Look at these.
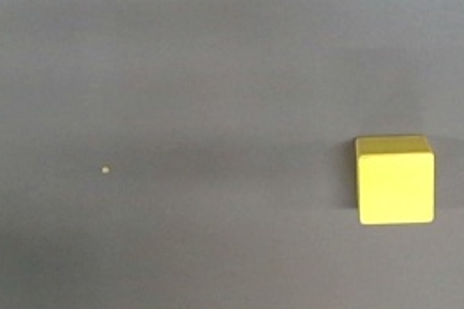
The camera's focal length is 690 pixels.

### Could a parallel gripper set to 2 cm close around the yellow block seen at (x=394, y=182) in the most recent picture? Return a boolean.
False

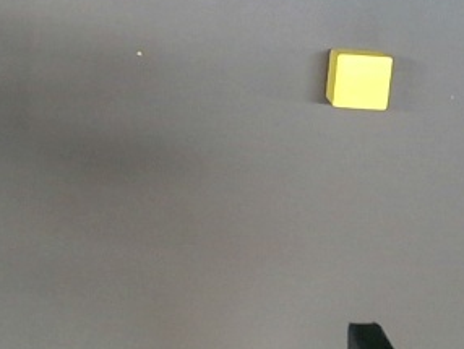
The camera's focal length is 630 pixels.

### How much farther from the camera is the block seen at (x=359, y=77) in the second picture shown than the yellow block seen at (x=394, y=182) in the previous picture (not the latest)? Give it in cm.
11.7

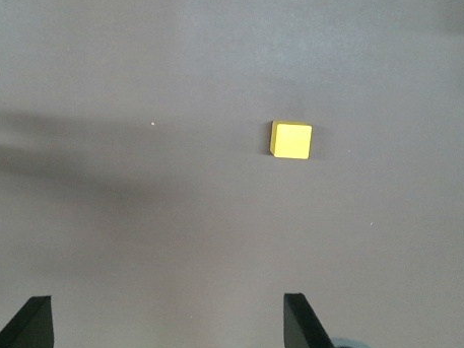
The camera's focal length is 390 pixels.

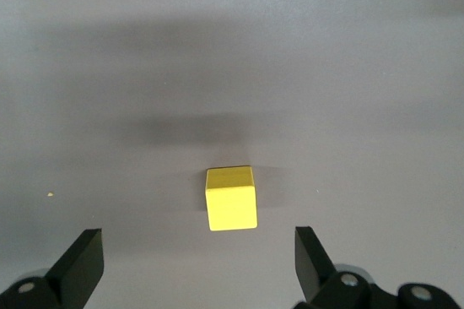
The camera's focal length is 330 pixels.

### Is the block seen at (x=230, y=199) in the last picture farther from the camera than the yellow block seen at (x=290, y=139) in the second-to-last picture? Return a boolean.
False

